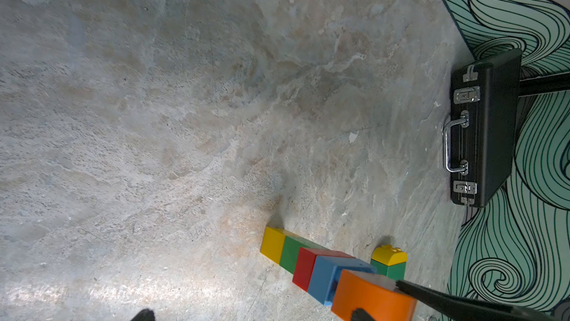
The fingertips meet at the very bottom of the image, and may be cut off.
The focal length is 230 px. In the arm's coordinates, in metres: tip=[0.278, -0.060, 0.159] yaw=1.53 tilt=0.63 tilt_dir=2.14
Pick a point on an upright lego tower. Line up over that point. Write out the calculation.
Upright lego tower: at (303, 262)
Where the gripper would land: (172, 225)
Gap right in the image ~ 0.096 m
Gap up in the image ~ -0.027 m
Image right, in the arm's axes = (cos(yaw), sin(yaw)) = (cos(1.53), sin(1.53)) = (0.041, 0.999)
Image up, in the arm's axes = (-sin(yaw), cos(yaw)) = (-0.999, 0.041)
Move = gap right * image right + gap up * image up = 0.096 * (0.041, 0.999) + (-0.027) * (-0.999, 0.041) = (0.031, 0.095) m
Goal = tip + move = (0.278, -0.060) + (0.031, 0.095) = (0.309, 0.035) m
Distance to move = sqrt(0.031**2 + 0.095**2) = 0.100 m
Lined up to begin with (within 0.02 m)? 0.100 >= 0.02, so no
